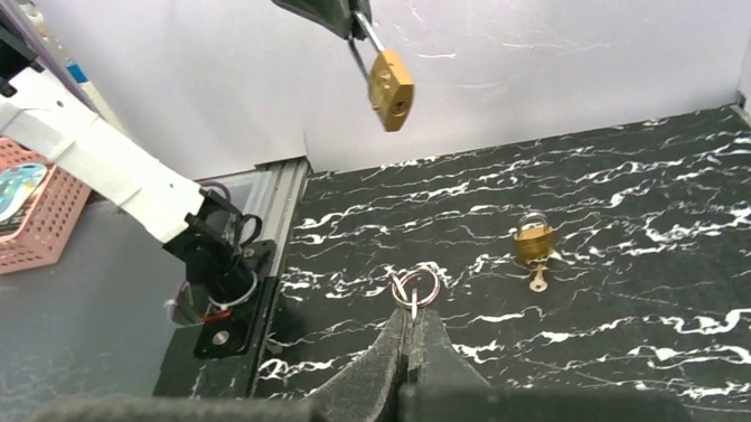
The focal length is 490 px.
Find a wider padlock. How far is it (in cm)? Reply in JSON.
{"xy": [533, 238], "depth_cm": 58.4}
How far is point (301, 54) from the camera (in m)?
0.731
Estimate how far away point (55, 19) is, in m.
0.683
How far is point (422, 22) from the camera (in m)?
0.704
